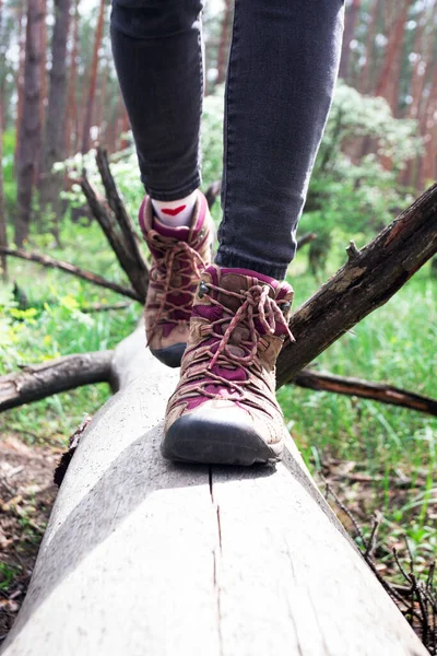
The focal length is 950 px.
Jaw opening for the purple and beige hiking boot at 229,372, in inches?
4 in.

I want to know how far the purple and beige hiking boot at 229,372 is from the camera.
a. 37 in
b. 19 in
a. 37 in

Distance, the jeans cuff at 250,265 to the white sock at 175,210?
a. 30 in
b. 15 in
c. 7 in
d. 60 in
c. 7 in

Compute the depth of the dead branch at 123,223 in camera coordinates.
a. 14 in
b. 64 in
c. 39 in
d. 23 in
b. 64 in

